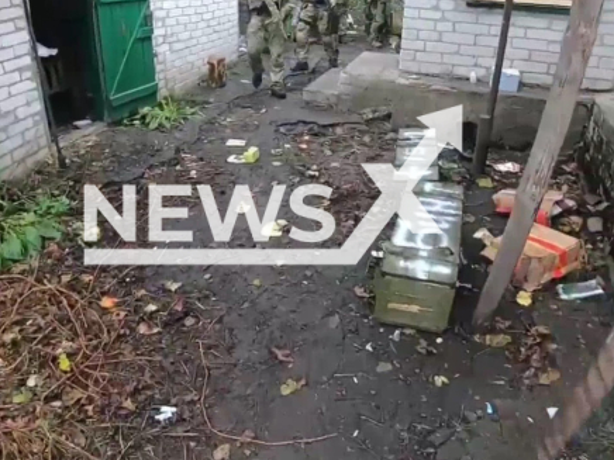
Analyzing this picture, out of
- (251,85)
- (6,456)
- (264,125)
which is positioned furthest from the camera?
(251,85)

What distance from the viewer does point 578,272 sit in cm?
411

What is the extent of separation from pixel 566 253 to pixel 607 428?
1.32 metres

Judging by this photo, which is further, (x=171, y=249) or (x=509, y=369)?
(x=171, y=249)

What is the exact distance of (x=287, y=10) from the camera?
26.5 ft

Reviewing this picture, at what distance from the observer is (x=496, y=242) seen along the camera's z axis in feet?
14.4

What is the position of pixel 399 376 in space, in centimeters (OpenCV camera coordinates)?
(51, 81, 329)

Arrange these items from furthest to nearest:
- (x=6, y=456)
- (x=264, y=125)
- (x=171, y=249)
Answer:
(x=264, y=125), (x=171, y=249), (x=6, y=456)

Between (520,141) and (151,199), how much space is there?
3817 mm

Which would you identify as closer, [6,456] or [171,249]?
[6,456]

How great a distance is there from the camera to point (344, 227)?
4.68 meters

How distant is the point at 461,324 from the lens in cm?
369

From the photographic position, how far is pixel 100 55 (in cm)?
651

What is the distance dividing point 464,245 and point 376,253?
78 centimetres

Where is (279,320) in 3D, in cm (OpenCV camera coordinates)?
(-18, 57, 369)

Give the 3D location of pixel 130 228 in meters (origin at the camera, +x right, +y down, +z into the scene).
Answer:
(-1.42, -0.01, 4.57)

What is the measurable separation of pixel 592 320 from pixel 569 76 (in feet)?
5.47

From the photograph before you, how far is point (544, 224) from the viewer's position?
461cm

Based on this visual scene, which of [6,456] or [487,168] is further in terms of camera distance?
[487,168]

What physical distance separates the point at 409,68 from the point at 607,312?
355 centimetres

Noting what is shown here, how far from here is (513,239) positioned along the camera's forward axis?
3310 mm

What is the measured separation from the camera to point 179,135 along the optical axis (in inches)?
269

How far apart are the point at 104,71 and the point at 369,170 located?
340cm
